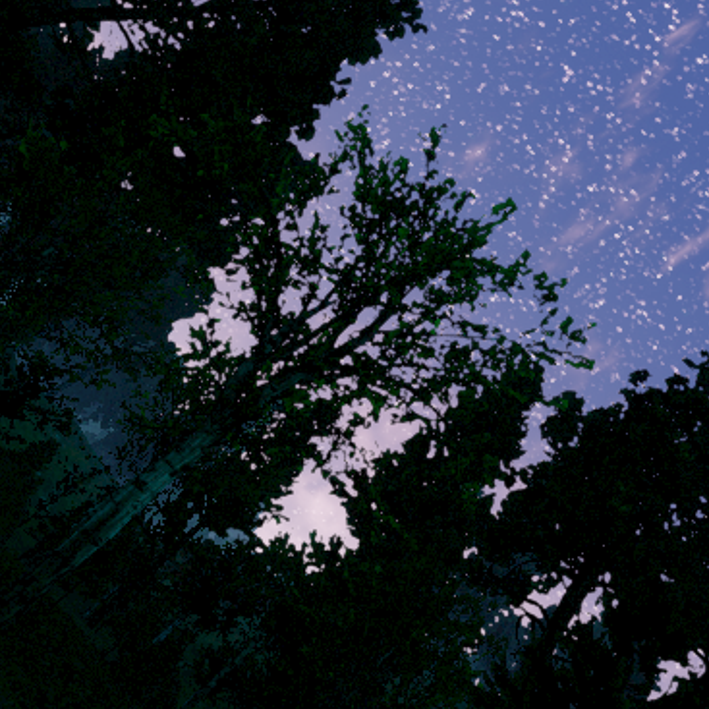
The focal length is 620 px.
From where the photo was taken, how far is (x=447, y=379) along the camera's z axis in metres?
27.2

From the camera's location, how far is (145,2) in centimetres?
4127

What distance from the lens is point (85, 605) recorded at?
6361 centimetres

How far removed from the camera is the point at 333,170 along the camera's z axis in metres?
22.2

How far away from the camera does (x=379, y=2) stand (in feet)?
135

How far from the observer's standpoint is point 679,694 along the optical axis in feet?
50.8

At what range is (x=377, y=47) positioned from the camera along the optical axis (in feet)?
145

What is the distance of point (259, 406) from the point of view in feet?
70.6

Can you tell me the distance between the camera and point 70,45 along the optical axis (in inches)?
1507
